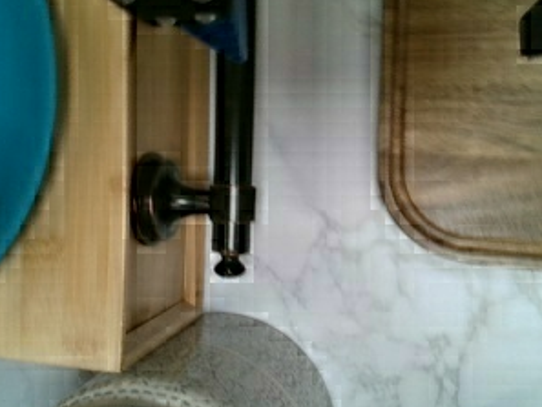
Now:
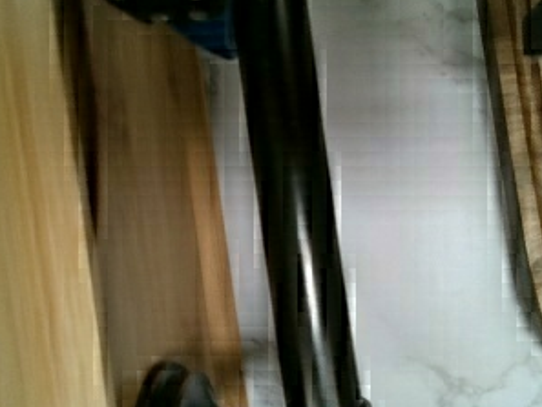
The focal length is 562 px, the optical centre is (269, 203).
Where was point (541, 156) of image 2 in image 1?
[400, 87]
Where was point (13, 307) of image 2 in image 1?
[88, 89]
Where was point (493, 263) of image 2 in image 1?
[366, 153]
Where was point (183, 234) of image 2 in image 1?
[178, 97]
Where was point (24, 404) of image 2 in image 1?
[86, 133]
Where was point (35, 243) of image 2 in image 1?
[102, 61]
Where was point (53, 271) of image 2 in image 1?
[108, 75]
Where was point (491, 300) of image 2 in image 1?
[360, 175]
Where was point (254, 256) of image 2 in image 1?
hidden
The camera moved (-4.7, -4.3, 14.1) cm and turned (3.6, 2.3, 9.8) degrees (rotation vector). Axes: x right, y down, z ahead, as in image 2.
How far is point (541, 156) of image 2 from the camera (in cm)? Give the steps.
Match in image 1: (400, 87)
Lens distortion: small
With the camera's turn undone = (400, 87) rotated by (-3.6, -2.3, -9.8) degrees = (357, 106)
Parallax in x = 357 - 541 = -184 px
Pixels from centre = 357 - 269 = 88 px
Depth = (focal length × move right - pixels from centre × move ahead) / parallax = (562 × (-4.7) - 88 × 14.1) / (-184) = (-2641.4 - 1240.8) / (-184) = -3882.2 / (-184) = 21.1 cm
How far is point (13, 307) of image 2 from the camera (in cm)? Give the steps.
Match in image 1: (88, 89)
Lens distortion: small
With the camera's turn undone = (88, 89) rotated by (-3.6, -2.3, -9.8) degrees = (51, 158)
Parallax in y = 158 - 307 = -149 px
Pixels from centre = 158 - 203 = -45 px
Depth = (focal length × move down - pixels from centre × move ahead) / parallax = (562 × (-4.3) - (-45) × 14.1) / (-149) = (-2416.6 - (-634.5)) / (-149) = -1782.1 / (-149) = 12.0 cm
